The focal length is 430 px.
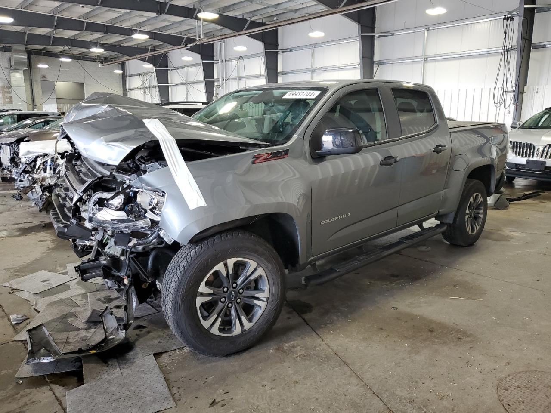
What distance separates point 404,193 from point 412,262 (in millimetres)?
1107

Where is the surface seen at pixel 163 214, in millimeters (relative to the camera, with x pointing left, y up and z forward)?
(618, -44, 2406)

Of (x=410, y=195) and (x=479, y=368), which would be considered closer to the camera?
(x=479, y=368)

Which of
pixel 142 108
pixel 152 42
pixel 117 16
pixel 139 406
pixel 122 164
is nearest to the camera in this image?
pixel 139 406

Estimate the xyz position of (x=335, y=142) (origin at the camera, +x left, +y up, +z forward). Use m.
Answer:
(-0.39, 0.42, 2.87)

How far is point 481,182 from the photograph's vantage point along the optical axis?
4.82 metres

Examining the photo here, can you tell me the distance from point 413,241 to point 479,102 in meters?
11.1

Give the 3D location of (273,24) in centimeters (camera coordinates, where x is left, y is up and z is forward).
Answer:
(6, 607, 1451)

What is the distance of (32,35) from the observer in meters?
21.2

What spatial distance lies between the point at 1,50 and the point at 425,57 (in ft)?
74.6

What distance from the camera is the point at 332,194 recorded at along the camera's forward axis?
3.06m

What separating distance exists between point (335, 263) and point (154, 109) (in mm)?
2330

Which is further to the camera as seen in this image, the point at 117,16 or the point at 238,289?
the point at 117,16

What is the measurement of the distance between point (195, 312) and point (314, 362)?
2.65 feet

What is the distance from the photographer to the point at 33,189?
5.64 meters

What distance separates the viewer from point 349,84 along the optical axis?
336 cm

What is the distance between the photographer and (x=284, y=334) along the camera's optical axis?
10.0ft

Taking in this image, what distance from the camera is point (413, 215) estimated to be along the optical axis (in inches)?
154

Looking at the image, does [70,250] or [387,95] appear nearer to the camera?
[387,95]

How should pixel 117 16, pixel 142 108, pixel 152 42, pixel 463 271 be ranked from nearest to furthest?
pixel 142 108 → pixel 463 271 → pixel 117 16 → pixel 152 42

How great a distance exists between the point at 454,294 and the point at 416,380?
1426mm

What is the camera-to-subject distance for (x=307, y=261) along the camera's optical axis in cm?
303

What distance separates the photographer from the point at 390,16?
49.1 ft
